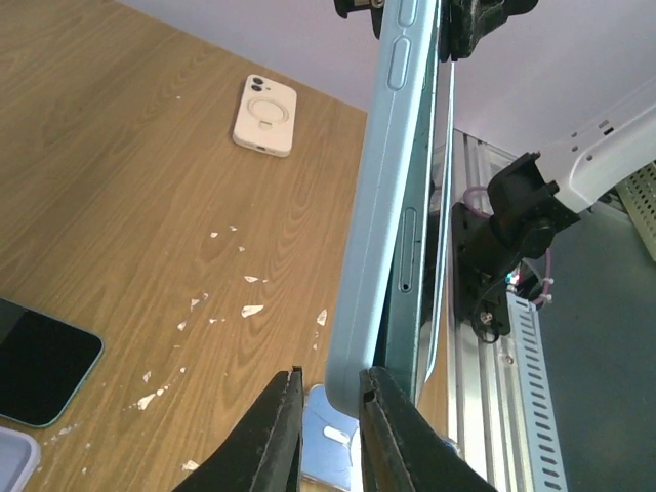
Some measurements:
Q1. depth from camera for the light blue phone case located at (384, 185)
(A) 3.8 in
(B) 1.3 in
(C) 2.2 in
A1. (A)

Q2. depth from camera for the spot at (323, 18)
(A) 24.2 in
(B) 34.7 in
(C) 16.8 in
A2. (A)

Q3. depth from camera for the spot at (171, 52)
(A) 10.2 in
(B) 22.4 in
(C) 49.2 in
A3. (B)

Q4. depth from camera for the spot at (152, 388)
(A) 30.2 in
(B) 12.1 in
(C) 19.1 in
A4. (B)

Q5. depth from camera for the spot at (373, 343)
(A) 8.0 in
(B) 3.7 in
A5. (B)

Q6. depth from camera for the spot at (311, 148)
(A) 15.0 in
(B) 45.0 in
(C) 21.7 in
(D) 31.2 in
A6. (C)

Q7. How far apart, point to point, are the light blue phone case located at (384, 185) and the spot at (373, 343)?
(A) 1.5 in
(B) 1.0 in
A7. (A)

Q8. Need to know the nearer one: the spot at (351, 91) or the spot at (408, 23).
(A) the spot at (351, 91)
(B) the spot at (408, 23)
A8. (B)

